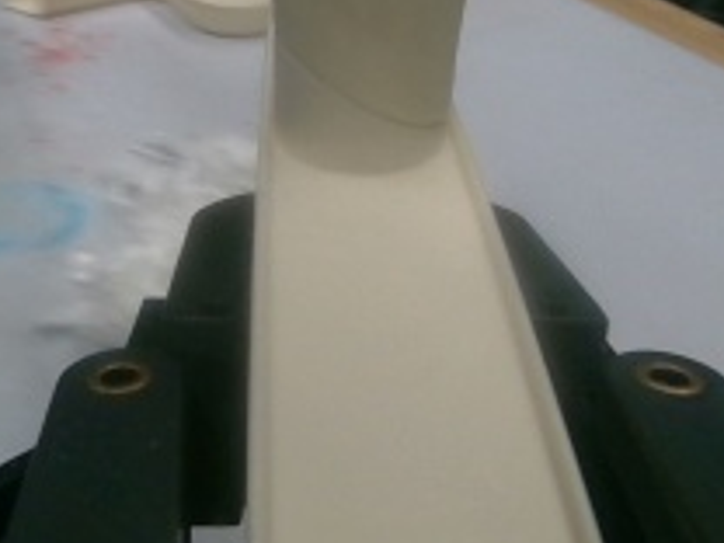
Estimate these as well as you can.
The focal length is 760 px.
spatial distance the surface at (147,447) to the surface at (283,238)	3.3 centimeters.
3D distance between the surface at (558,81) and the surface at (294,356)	37.7 centimeters.
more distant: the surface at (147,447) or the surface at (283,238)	The surface at (283,238).
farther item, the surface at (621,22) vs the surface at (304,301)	The surface at (621,22).
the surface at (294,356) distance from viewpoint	7.8 centimeters.
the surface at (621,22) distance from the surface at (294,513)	48.4 centimeters.
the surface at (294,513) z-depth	6.7 centimeters.
